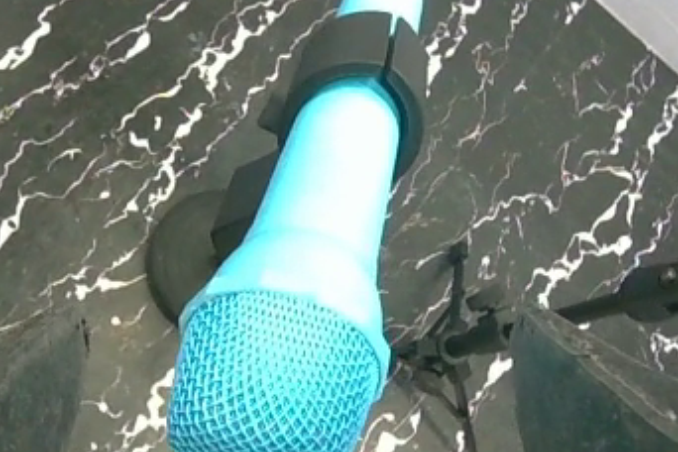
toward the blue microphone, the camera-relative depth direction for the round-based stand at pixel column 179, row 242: closer
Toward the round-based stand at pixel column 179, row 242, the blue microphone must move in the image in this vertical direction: up.
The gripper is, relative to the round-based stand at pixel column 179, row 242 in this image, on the right.
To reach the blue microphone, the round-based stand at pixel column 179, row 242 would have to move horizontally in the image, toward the right.
